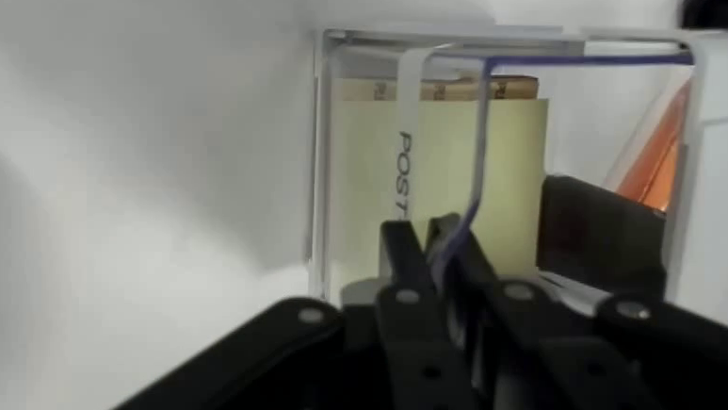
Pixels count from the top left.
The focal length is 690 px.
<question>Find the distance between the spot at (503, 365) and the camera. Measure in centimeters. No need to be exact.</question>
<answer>12 cm or so.</answer>
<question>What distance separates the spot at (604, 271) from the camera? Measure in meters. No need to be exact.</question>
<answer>That's 0.32 m.</answer>
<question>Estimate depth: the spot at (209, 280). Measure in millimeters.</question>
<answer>The spot at (209, 280) sits about 268 mm away.</answer>
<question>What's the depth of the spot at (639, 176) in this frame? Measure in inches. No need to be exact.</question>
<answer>Somewhere near 20 in.</answer>
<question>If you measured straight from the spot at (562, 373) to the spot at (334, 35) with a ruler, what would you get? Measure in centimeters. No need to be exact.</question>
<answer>19 cm or so.</answer>
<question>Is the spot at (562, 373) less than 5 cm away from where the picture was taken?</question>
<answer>No</answer>
